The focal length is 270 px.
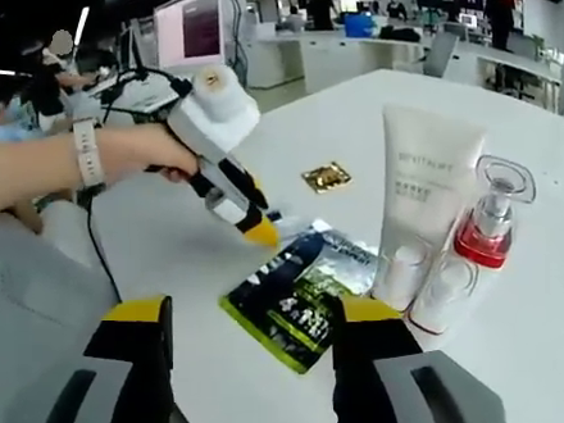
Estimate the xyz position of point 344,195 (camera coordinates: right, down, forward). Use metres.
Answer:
(0.089, -0.022, 0.383)

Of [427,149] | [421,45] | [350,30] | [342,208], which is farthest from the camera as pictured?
[350,30]

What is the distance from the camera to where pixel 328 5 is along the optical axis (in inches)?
135.27

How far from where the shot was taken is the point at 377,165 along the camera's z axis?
0.431m

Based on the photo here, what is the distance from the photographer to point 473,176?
0.391ft

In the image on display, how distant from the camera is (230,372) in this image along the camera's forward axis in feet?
0.678

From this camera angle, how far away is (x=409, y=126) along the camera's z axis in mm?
131

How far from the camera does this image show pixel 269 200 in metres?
0.395

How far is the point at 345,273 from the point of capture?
27.5 cm

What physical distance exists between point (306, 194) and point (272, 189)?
0.183 ft

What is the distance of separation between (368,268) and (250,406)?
17.9cm

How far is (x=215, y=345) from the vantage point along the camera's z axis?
0.229m

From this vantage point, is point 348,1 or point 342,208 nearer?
point 342,208

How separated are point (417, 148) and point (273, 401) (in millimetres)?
211

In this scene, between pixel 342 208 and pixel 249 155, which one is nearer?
pixel 342 208

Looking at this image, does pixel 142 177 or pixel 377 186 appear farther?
pixel 142 177

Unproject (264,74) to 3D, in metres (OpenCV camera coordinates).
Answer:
(-0.206, -1.829, 3.319)

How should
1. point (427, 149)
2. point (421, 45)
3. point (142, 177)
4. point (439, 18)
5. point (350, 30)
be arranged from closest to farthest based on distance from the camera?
point (427, 149) < point (142, 177) < point (421, 45) < point (350, 30) < point (439, 18)

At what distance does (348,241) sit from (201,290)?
0.174 metres

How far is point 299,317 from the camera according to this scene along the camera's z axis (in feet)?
0.799

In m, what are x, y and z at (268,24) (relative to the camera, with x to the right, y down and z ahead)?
(-0.124, -2.476, 3.006)

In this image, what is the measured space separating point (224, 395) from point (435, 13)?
17.814 feet

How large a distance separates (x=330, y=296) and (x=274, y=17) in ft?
17.852
